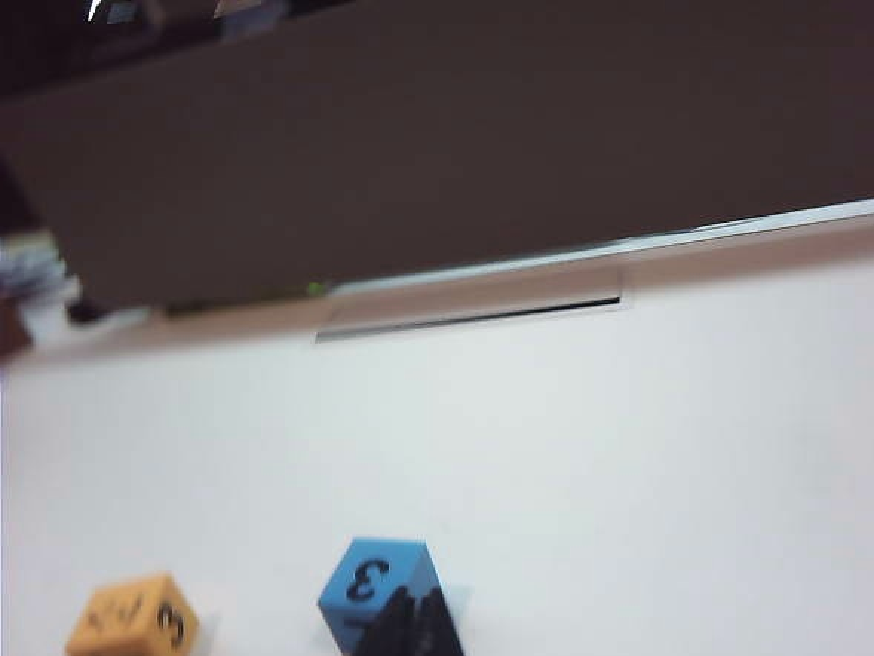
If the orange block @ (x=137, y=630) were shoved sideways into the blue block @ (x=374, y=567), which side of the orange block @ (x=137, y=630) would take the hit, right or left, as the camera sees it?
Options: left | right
right
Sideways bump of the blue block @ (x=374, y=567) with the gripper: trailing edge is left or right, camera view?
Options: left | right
right
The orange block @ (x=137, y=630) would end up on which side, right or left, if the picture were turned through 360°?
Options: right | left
left
